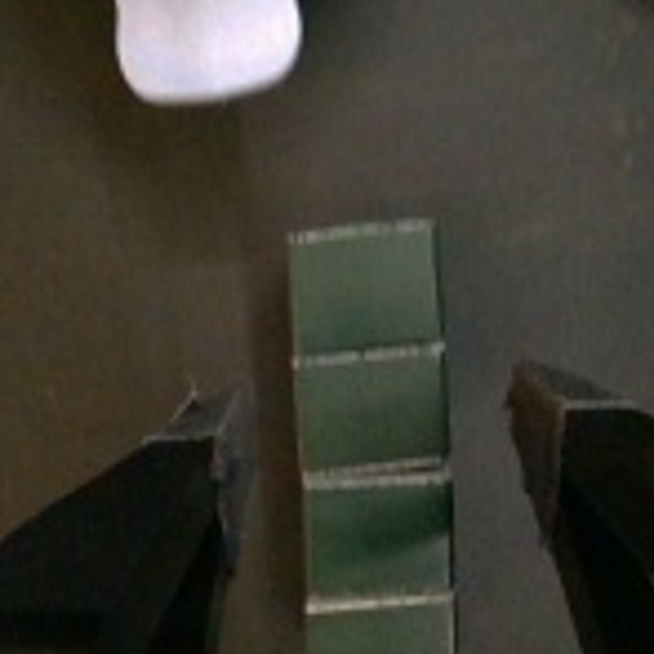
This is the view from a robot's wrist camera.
<question>Estimate the distance that separates the surface at 518,318 and the surface at 2,291.</question>
<answer>14 centimeters</answer>
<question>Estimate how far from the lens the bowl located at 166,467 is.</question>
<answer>no bowl in this image</answer>
